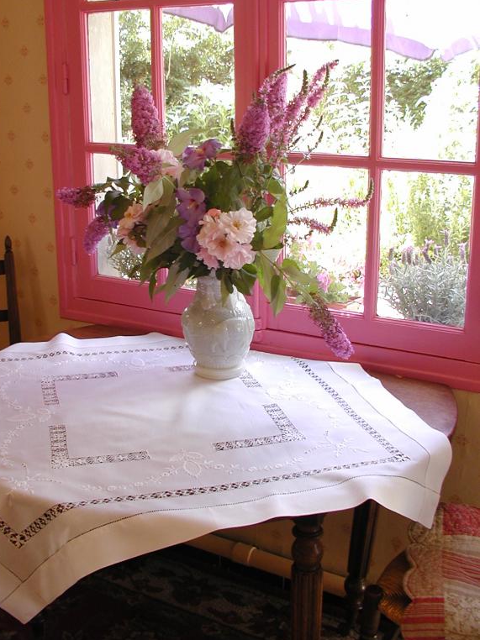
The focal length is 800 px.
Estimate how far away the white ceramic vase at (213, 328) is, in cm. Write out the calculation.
Edge pixels: (214, 277), (214, 380)
Actual span: about 24.5 cm
Span in pixels = 380 - 277 = 103 px
Distance = focal length * actual span / span in pixels = 800 * 24.5 / 103 = 190.3 cm
